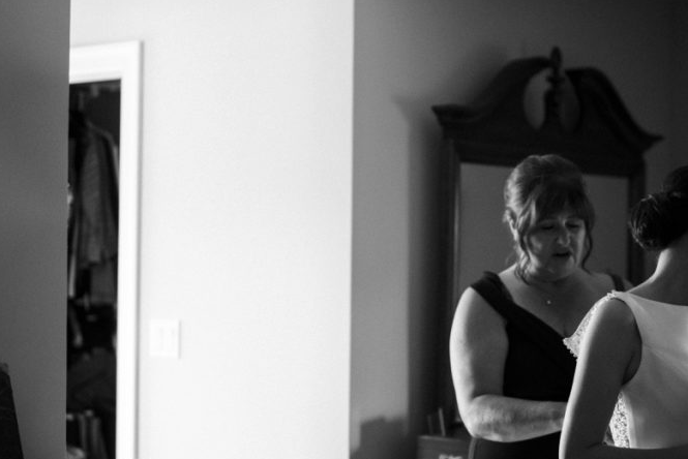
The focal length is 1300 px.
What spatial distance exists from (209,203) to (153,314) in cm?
41

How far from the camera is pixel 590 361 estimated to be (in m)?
1.95

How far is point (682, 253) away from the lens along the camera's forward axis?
203 cm

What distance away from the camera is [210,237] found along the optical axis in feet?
12.5

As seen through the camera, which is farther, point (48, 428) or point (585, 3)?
point (585, 3)

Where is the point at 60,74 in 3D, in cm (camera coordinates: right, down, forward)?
(-58, -32, 265)

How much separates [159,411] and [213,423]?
8.4 inches

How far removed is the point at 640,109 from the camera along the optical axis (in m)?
4.83

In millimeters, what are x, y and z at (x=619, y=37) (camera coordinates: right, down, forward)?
(1001, -698, 4687)

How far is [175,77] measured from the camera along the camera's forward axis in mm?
3897

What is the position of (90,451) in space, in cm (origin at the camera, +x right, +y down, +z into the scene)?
(-98, 86, 503)

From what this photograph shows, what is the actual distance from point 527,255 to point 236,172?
1.17m

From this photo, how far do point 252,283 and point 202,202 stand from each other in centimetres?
31

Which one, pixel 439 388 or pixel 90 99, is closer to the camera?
pixel 439 388

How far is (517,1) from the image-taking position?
4166mm

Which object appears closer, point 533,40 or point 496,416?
point 496,416

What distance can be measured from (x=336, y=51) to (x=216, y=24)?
454 mm

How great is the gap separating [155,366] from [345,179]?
2.98ft

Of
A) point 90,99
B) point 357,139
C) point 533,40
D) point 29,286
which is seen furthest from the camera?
point 90,99

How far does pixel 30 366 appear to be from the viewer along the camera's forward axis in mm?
2596

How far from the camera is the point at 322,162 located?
3565 millimetres

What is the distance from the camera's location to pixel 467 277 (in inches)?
151

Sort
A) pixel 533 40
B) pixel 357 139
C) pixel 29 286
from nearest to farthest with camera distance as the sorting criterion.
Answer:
pixel 29 286, pixel 357 139, pixel 533 40
